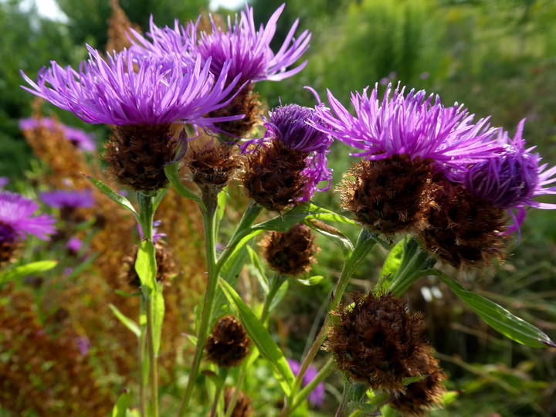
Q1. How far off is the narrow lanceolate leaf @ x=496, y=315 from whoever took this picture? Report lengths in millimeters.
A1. I'd estimate 104 millimeters.

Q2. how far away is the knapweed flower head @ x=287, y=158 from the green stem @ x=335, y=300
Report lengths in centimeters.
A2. Close to 2.9 centimeters.

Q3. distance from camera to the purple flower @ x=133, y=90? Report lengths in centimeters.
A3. Roughly 10.4 centimeters.

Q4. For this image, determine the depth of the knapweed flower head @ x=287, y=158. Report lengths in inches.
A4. 4.4 inches or so.

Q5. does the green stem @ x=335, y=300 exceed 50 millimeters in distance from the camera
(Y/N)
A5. Y.

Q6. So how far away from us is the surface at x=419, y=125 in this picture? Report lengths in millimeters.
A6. It's 101 millimeters away.

